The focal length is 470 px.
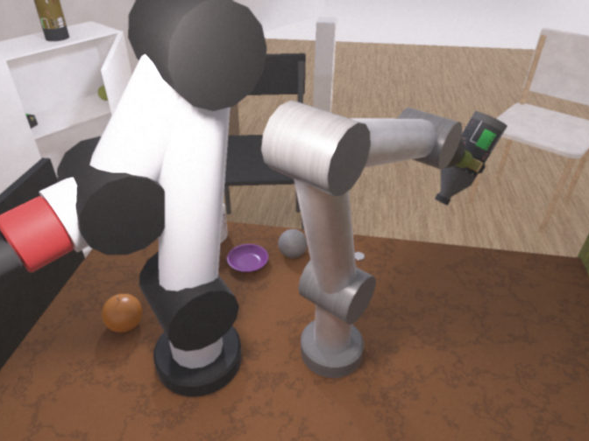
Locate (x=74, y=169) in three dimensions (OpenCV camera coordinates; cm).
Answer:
(-25.7, -6.0, 53.6)

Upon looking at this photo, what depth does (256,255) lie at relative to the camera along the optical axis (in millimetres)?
963

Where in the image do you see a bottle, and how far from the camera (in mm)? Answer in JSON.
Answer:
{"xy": [479, 145], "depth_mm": 925}

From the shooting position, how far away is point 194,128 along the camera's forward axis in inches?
19.45

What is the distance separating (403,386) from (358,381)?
0.225ft

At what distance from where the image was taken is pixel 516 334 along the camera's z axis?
0.82 metres

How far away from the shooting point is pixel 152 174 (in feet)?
1.73

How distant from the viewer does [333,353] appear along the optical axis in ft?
2.41

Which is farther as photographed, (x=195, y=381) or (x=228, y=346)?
(x=228, y=346)

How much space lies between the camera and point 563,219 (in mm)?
2530

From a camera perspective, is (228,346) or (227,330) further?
(228,346)

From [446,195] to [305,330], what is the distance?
425mm

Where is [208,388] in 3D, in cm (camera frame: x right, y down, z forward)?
(-13.0, 25.3, 70.0)

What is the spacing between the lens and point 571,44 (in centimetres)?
231.3

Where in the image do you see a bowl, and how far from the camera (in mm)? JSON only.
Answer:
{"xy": [247, 257], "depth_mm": 958}

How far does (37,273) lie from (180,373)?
542mm

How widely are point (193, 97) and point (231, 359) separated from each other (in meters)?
0.43

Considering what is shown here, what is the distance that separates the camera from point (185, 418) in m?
0.68

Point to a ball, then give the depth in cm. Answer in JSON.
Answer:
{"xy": [292, 243], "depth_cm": 92.7}

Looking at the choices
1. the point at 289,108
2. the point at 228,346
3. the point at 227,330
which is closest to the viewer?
the point at 289,108
